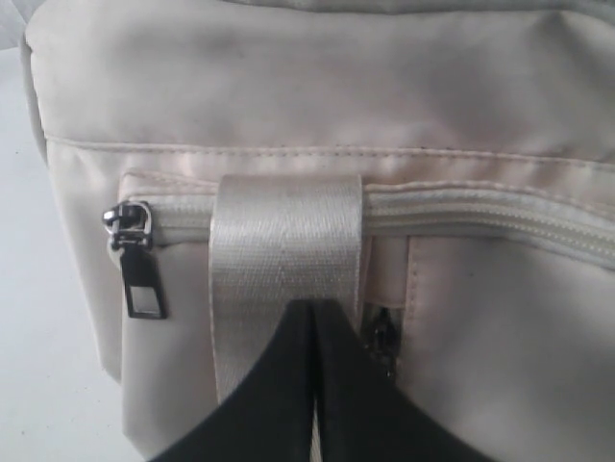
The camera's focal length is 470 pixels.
Seen from the camera, the spot at (x=542, y=180) lies at a depth of 0.12 m.
Judging by eye, the spot at (x=528, y=295) is 0.13 m from the camera.
From the lens, the spot at (x=224, y=293) is about 0.12 m away.
